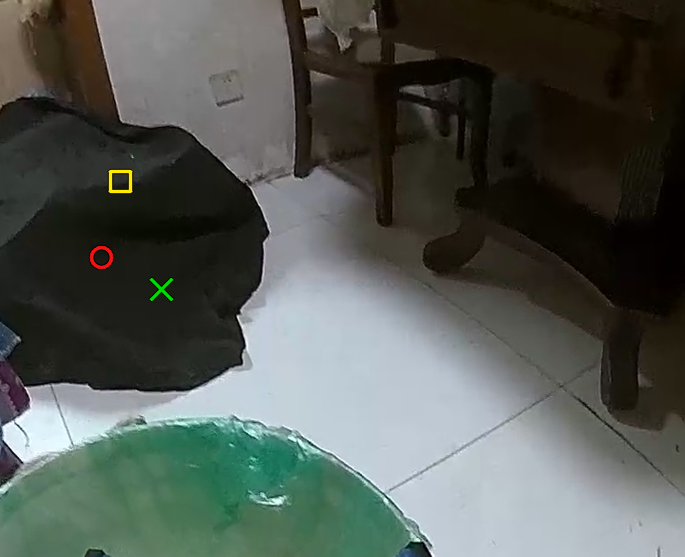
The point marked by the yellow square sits 44 inches from the camera.
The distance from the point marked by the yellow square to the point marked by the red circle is 6 inches.
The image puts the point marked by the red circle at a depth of 42 inches.
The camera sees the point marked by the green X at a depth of 44 inches.
